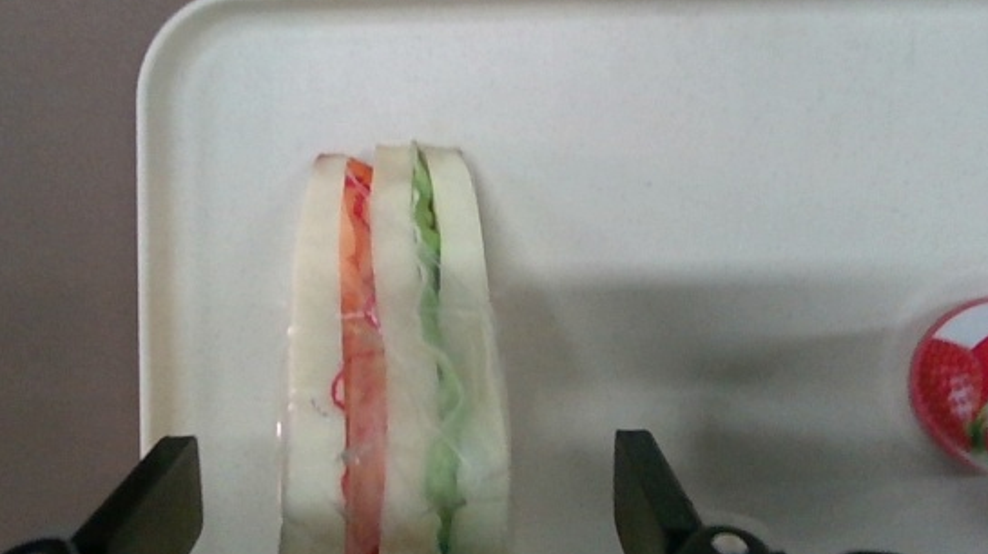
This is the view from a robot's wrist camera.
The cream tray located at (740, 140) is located 4.9 inches from the end effector's fingertips.
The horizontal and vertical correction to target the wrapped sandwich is 0.0 inches left and 0.5 inches up.
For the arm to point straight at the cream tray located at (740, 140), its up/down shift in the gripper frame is 2.3 inches up.
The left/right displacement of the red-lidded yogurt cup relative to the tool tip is 5.7 inches right.
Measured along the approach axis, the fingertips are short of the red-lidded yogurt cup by 0.5 inches.
